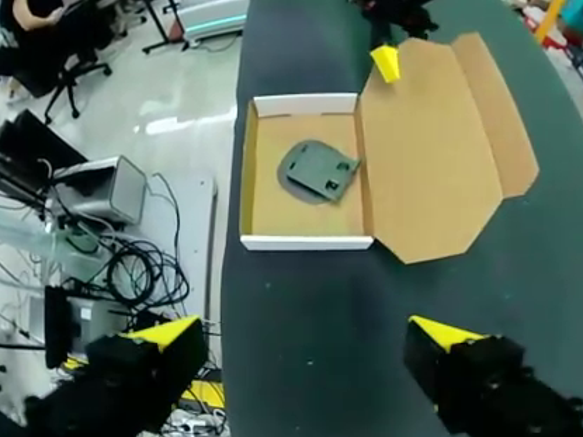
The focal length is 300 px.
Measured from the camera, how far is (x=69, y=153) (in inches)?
47.01

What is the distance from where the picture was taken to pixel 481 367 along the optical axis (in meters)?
0.06

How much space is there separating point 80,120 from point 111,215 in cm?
112.8

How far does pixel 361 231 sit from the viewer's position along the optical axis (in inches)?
13.55

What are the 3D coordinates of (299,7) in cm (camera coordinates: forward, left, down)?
(50.4, -1.4, -44.1)

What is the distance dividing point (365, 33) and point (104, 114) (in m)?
1.72

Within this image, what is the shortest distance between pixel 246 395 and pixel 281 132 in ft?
1.13

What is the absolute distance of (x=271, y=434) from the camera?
280mm

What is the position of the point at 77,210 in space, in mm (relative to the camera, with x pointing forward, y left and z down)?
(935, 839, -26)

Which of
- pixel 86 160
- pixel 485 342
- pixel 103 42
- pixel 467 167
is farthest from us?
pixel 103 42

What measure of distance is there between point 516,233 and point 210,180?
3.499ft

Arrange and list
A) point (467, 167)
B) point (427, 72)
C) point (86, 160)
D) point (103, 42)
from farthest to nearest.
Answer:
point (103, 42)
point (86, 160)
point (427, 72)
point (467, 167)

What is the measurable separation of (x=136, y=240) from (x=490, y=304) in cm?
115.6

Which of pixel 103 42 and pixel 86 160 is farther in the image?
pixel 103 42

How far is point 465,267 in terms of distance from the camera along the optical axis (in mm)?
317

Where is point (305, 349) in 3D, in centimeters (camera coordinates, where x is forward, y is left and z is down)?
(30.9, -1.5, 14.7)

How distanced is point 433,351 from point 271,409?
28.6cm

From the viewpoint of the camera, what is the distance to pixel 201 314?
99.3cm

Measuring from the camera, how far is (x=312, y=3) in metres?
0.51

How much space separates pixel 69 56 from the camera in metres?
1.55

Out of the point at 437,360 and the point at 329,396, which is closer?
the point at 437,360

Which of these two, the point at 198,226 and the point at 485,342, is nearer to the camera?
the point at 485,342

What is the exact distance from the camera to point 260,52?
0.46 meters
